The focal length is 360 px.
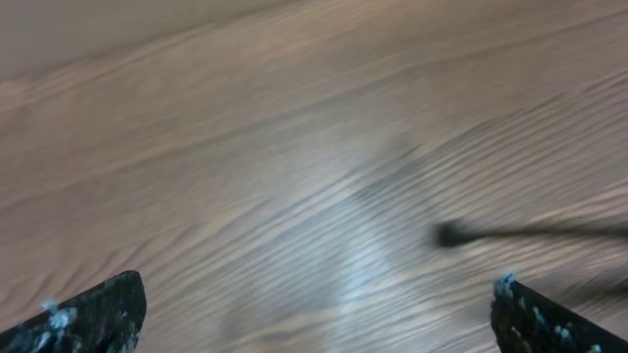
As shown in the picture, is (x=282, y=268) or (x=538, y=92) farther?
(x=538, y=92)

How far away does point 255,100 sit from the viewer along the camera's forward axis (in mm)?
424

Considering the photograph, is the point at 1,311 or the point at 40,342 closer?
the point at 40,342

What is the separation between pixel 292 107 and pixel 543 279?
0.321 metres

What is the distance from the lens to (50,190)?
0.387 metres

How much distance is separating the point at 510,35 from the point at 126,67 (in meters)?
0.494

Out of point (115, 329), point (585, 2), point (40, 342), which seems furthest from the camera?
point (585, 2)

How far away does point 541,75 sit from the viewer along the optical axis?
43.2 centimetres

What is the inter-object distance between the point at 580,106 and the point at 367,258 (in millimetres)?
321

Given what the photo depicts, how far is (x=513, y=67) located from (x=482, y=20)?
0.268 ft

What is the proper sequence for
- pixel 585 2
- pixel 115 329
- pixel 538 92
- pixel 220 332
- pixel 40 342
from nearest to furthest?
pixel 40 342
pixel 115 329
pixel 220 332
pixel 538 92
pixel 585 2

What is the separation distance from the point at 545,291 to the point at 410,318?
0.451ft

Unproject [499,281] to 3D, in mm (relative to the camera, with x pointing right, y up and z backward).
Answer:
(183, -103, -347)

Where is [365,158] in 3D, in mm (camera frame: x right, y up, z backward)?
(57, 20, -395)

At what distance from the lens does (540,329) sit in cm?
7.6

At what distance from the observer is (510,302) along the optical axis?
0.287 feet

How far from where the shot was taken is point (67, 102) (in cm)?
42.7

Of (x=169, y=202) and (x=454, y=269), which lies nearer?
(x=454, y=269)

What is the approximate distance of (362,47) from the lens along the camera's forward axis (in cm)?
45.0

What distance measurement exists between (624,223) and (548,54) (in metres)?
0.223

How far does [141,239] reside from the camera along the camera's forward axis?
1.203 feet

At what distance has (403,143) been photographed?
0.401 metres

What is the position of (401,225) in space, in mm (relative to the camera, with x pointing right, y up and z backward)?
(91, -50, -368)
